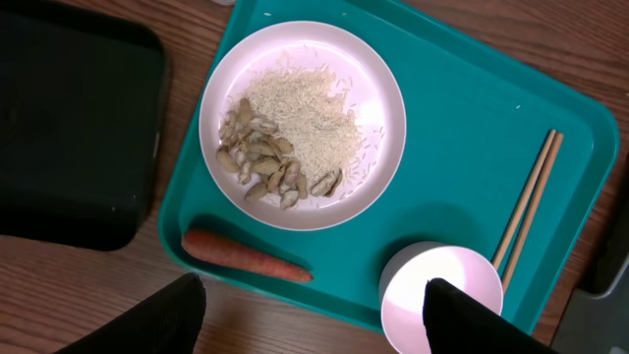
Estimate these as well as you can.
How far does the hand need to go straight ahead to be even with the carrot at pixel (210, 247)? 15.9 centimeters
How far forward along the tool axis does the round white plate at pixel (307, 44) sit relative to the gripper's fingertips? 24.3 centimeters
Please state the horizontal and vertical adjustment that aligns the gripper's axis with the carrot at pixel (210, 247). 9.4 centimeters left / 11.0 centimeters down
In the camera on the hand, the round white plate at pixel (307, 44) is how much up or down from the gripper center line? 5.3 centimeters up
